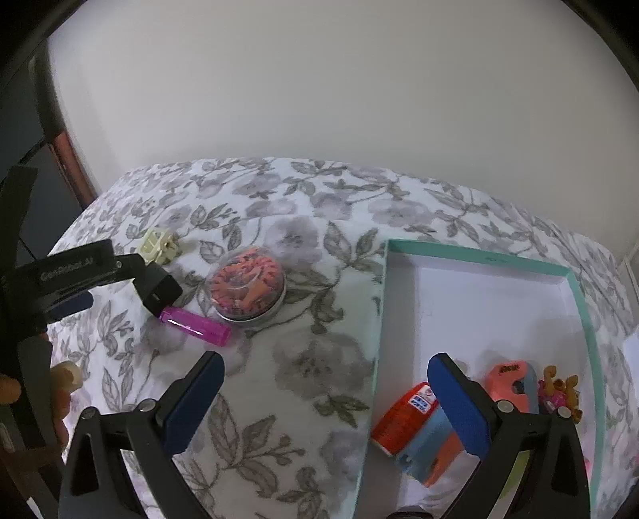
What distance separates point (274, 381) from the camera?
0.170m

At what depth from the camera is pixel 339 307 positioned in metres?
0.205

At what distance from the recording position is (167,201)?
13.84 inches

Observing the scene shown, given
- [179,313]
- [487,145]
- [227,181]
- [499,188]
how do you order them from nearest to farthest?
[179,313]
[487,145]
[499,188]
[227,181]

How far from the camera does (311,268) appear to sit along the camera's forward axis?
232 millimetres

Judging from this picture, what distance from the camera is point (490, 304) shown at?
0.189 metres

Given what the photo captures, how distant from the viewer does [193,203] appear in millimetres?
330

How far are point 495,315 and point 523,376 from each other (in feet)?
0.229

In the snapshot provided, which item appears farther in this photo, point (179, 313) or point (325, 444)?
point (179, 313)

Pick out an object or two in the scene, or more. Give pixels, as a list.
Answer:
- teal-rimmed white tray [575, 287]

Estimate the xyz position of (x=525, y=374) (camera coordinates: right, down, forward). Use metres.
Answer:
(0.146, 0.068, 0.123)

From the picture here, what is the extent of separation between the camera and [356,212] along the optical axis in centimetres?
27.8

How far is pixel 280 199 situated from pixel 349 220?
10.2 cm

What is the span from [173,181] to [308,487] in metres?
0.528

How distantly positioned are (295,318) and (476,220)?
24.9cm

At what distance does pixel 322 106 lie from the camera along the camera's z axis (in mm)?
314

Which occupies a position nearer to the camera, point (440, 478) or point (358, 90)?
point (440, 478)

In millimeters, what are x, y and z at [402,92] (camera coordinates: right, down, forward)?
(111, -265, 257)
